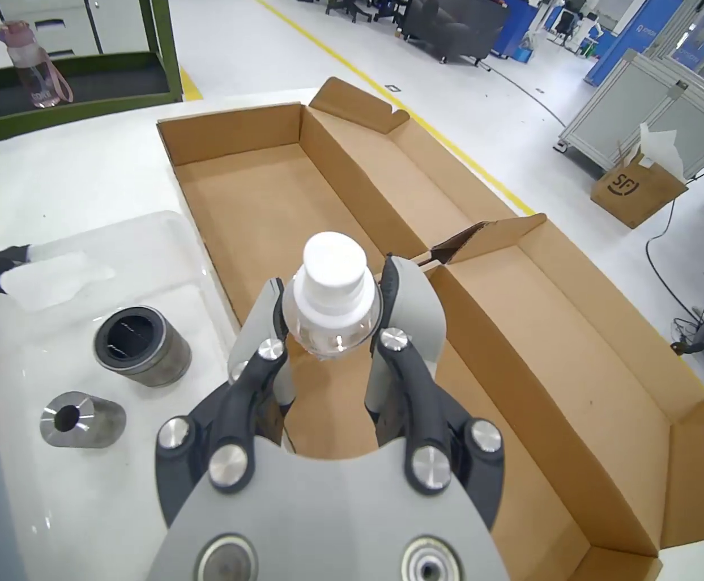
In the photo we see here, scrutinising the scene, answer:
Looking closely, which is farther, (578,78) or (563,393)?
(578,78)

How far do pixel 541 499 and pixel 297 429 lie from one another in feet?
0.819

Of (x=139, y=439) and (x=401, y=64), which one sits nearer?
(x=139, y=439)

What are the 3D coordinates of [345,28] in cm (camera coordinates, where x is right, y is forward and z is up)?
(-7.1, 270.1, 285.9)

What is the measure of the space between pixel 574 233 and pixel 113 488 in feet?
6.780

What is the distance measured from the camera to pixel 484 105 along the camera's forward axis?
2.274 metres

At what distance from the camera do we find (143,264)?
9.45 inches

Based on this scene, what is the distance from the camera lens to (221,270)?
30.4 cm

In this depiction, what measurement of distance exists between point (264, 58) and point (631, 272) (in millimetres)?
2878

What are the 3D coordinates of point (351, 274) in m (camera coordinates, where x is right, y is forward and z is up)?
(-0.001, 0.085, 0.005)

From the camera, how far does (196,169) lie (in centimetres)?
37.1

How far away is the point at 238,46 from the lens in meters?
1.952

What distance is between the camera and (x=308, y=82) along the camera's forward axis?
6.054 feet

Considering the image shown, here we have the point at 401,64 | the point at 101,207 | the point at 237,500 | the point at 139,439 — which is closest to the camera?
the point at 237,500

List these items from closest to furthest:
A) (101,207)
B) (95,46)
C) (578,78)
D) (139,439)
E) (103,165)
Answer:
(139,439), (101,207), (103,165), (95,46), (578,78)

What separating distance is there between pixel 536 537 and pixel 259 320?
0.332 m

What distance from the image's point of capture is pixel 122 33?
1196mm

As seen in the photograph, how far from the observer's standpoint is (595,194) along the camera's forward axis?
1.783 meters

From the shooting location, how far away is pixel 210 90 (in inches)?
61.02

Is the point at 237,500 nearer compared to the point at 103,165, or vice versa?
the point at 237,500

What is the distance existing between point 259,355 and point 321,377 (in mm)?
201

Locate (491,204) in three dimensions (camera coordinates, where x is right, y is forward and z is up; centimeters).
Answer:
(22.8, 44.3, 14.2)

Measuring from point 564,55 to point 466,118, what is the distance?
4.756 meters
